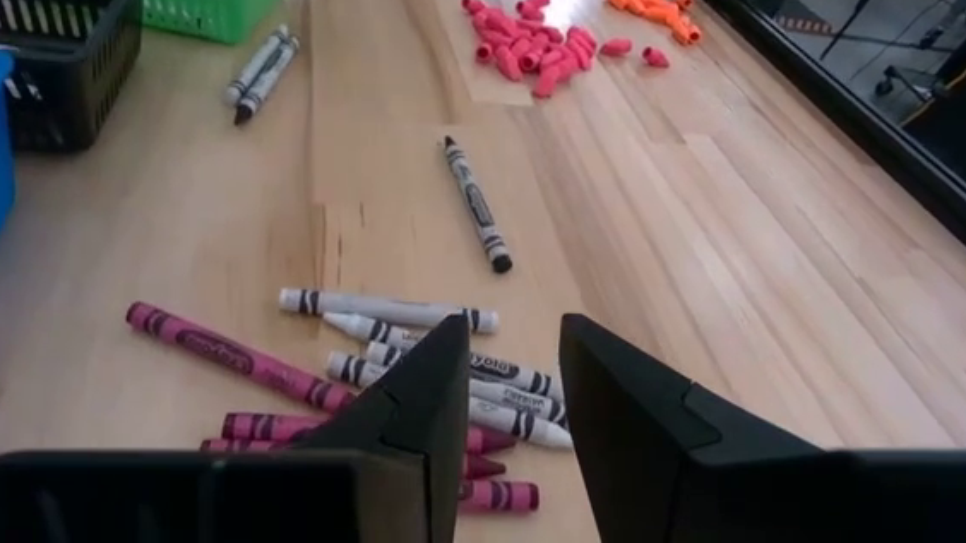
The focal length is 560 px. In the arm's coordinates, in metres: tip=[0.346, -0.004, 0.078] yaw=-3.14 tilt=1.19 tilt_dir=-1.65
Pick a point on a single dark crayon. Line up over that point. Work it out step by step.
Single dark crayon: at (478, 199)
Spot straight below the gripper: (442, 507)
Gap right in the picture ≈ 0.009 m
Gap up in the picture ≈ 0.137 m
Picture right, in the arm's axes = (cos(yaw), sin(yaw)) = (cos(-3.14), sin(-3.14)) = (-1.000, -0.002)
Picture up, in the arm's axes = (-sin(yaw), cos(yaw)) = (0.002, -1.000)
Move = gap right × picture right + gap up × picture up = 0.009 × (-1.000, -0.002) + 0.137 × (0.002, -1.000) = (-0.009, -0.137) m
New position = tip + move = (0.346, -0.004) + (-0.009, -0.137) = (0.337, -0.141) m
Distance to move = √((-0.009)² + (-0.137)²) = 0.137 m
Lined up already (within 0.02 m)? 0.137 ≥ 0.02, so no
